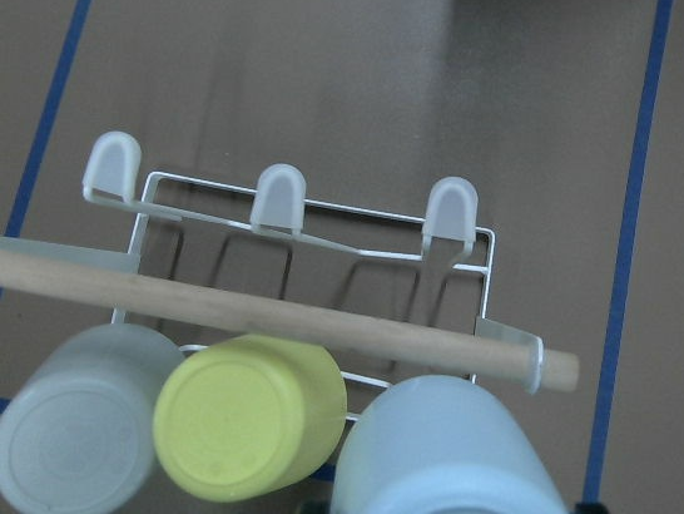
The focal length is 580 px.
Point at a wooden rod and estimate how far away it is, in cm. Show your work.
Position in the image: (452, 351)
Edges: (262, 333), (268, 298)
Size in the image = √((268 − 262)² + (333 − 298)²) = 36 px
True size ≈ 1.2 cm
Distance = focal length × true size / size in the image = 580 × 1.2 / 36 = 19.3 cm
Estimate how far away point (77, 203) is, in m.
0.384
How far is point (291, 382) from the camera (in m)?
0.219
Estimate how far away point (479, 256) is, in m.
0.381
